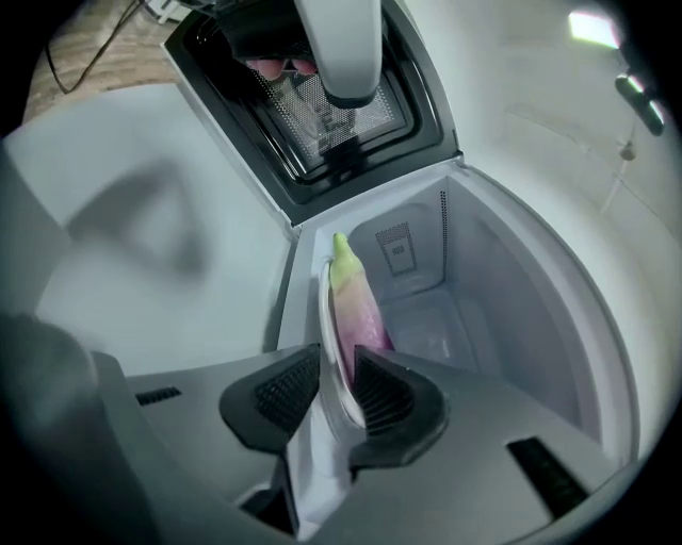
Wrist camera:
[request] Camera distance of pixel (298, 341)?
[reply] Around 126 millimeters
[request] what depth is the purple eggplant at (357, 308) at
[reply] Around 126 millimeters
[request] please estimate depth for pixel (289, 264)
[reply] Around 213 millimeters
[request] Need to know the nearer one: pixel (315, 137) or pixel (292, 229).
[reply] Pixel (315, 137)
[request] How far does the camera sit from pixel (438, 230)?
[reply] Around 220 millimeters
